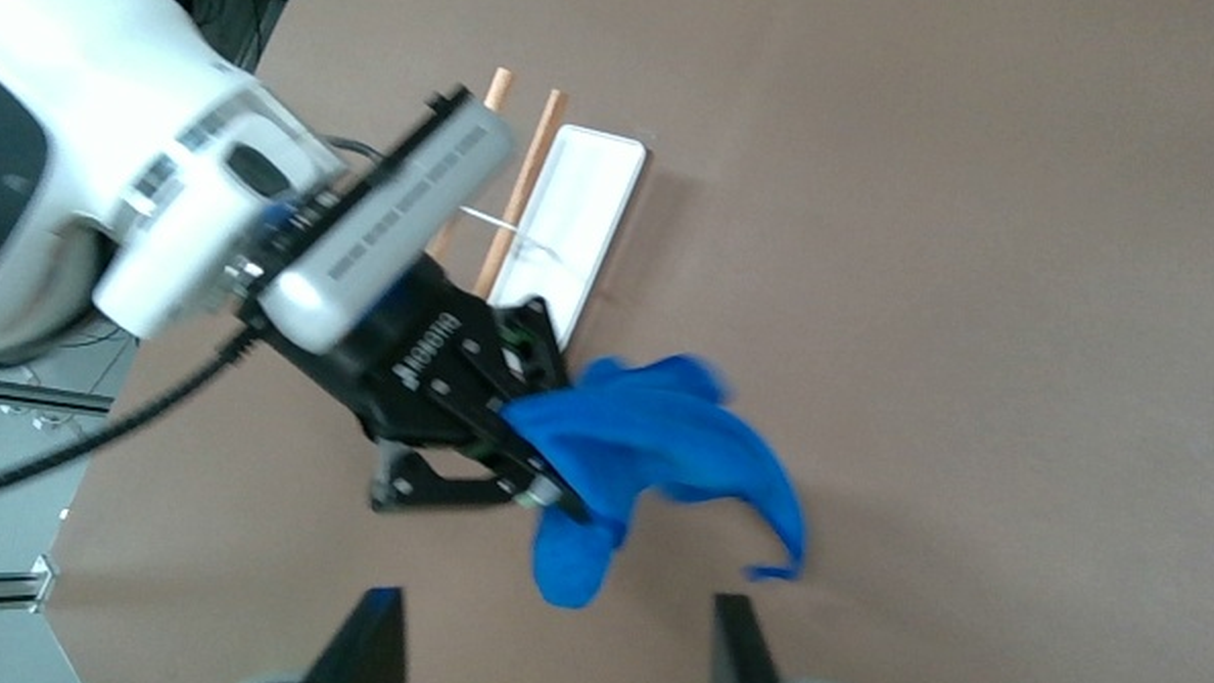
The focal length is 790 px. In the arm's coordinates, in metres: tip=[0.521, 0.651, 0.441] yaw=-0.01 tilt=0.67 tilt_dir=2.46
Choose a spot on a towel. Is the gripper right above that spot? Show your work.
Towel: at (634, 430)
Going straight down, the gripper lands at: (949, 579)
Error right in the picture ≈ -0.056 m
Error up in the picture ≈ 0.064 m
Picture right, in the arm's axes = (cos(yaw), sin(yaw)) = (cos(-0.01), sin(-0.01)) = (1.000, -0.010)
Picture up, in the arm's axes = (-sin(yaw), cos(yaw)) = (0.010, 1.000)
Move = error right · picture right + error up · picture up = -0.056 · (1.000, -0.010) + 0.064 · (0.010, 1.000) = (-0.055, 0.065) m
Target = tip + move = (0.521, 0.651) + (-0.055, 0.065) = (0.466, 0.716) m
Distance to move = √((-0.055)² + 0.065²) = 0.085 m
Lined up (within 0.02 m)? 0.085 ≥ 0.02, so no
